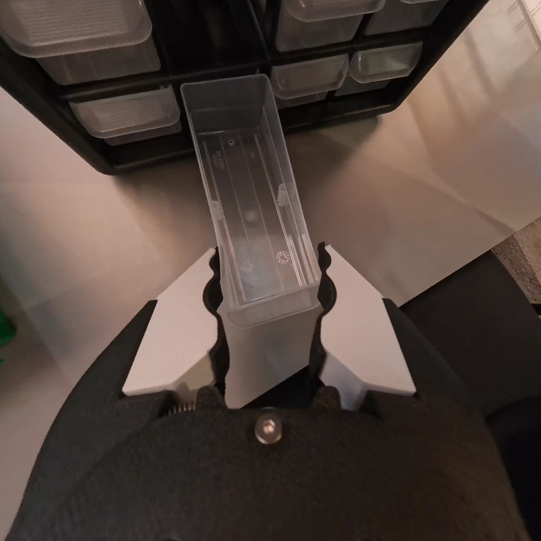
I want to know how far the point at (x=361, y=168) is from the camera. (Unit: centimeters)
21.4 centimeters
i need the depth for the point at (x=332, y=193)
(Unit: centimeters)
20.7 centimeters
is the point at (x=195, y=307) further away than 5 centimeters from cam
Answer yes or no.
yes
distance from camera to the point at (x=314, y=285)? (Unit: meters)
0.149 meters
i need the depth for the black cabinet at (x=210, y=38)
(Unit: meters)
0.130 meters
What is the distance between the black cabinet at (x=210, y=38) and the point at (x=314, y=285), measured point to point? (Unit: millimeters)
157 millimeters
